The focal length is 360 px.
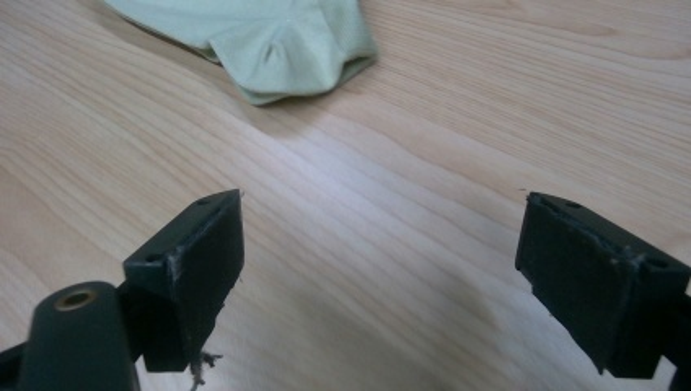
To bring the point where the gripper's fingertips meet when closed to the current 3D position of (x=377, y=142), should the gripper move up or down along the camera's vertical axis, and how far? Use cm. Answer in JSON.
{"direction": "up", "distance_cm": 2.9}

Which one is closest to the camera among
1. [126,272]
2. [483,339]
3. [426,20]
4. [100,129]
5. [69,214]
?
[126,272]

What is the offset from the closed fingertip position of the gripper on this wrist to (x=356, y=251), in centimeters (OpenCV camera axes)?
(-0.5, 1.4, 1.6)

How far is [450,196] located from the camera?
136 mm

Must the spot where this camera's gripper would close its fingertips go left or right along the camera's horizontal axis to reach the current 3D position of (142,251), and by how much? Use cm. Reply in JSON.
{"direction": "left", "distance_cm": 4.6}

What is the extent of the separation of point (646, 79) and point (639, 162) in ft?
0.159

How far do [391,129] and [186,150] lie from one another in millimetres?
92

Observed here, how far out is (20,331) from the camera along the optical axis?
0.119m

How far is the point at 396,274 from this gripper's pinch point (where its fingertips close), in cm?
2.5

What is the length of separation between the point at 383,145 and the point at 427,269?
5.6cm

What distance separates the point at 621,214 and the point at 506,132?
5.1 cm

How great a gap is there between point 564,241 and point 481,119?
88 millimetres

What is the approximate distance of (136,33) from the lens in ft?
0.671

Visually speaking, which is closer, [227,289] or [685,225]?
[227,289]

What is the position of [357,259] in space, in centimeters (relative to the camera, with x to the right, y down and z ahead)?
(0.5, 2.3, 12.7)

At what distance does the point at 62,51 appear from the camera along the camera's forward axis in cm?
20.1

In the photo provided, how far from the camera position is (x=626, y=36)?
17.2 centimetres

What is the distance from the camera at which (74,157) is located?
161 mm

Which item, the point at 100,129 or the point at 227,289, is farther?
the point at 100,129

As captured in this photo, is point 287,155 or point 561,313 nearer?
point 561,313

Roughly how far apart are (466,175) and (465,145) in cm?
1.4

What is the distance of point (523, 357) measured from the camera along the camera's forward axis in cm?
10.8

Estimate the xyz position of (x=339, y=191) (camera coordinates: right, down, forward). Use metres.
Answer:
(-0.002, -0.001, 0.141)

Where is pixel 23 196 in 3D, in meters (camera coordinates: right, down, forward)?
(-0.138, 0.001, 0.151)

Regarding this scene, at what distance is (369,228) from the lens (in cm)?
13.2

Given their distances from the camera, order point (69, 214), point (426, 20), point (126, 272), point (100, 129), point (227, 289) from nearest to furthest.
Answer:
point (126, 272) < point (227, 289) < point (69, 214) < point (100, 129) < point (426, 20)

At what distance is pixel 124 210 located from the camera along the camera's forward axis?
145 millimetres
